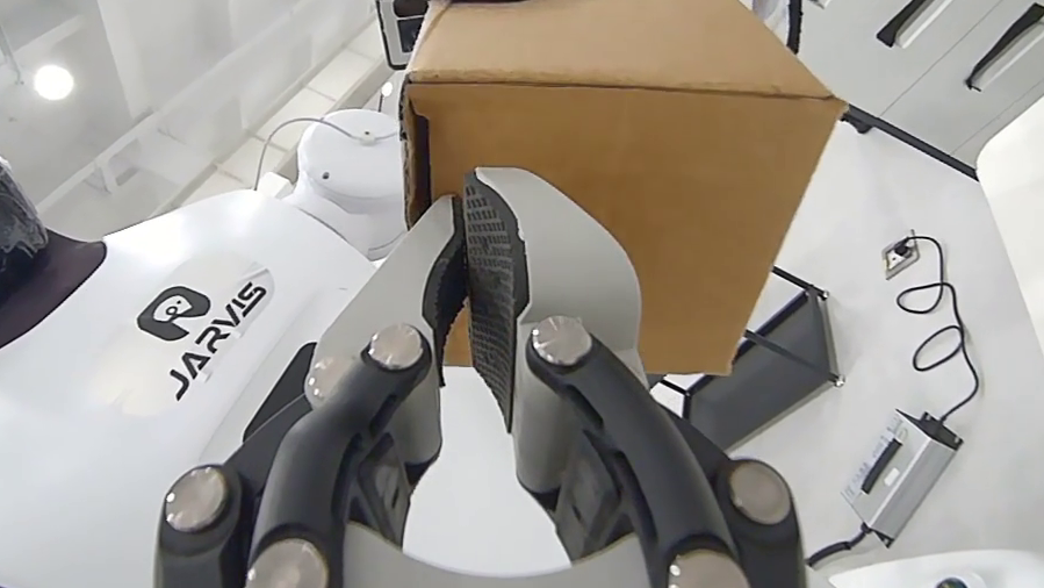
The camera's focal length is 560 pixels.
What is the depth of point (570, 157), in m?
0.121
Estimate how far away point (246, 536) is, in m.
0.069
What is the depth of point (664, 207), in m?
0.126
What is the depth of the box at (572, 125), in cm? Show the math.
Actual size ≈ 9.2 cm
Edges: (415, 55), (790, 224)
Size in the image = √((790 − 415)² + (224 − 55)²) = 411 px
Depth = focal length × actual size / size in the image = 560 × 9.2 / 411 = 12.5 cm
